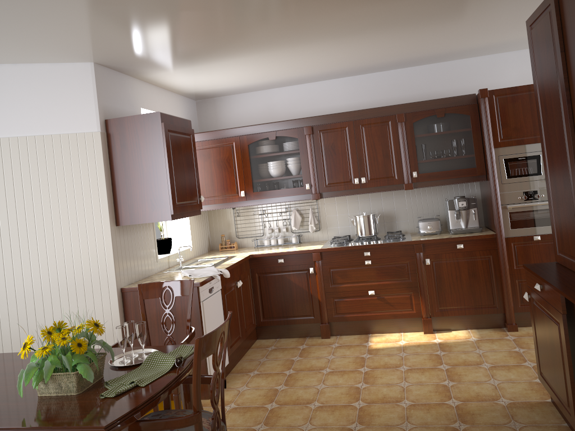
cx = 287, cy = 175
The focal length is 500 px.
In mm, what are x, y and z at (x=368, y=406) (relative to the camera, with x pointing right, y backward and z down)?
(497, -3062, 1421)

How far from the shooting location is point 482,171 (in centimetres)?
434

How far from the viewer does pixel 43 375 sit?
1733mm

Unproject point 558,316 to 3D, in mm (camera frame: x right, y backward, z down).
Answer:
(1277, -2334, 663)

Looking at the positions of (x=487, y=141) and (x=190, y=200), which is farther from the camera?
(x=487, y=141)

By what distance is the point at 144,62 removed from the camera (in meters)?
3.71

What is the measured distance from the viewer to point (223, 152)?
4.84m

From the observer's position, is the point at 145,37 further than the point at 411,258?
No

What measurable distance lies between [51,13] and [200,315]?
2107 millimetres

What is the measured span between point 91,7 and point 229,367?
9.15ft

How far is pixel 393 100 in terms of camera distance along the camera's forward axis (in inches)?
195

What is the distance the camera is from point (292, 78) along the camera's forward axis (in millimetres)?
4842

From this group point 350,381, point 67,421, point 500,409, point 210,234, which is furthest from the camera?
point 210,234

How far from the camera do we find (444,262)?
430cm

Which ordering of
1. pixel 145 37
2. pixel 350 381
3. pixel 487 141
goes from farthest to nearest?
1. pixel 487 141
2. pixel 350 381
3. pixel 145 37

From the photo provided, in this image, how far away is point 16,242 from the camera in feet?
10.9

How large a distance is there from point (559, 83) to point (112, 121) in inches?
112

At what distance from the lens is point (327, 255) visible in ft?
14.8

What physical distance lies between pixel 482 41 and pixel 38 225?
12.3ft

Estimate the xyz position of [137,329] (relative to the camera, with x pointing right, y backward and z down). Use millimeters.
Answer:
(-622, -2056, 635)

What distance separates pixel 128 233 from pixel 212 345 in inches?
89.0

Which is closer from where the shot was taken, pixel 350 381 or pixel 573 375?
pixel 573 375

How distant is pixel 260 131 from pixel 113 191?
5.40ft
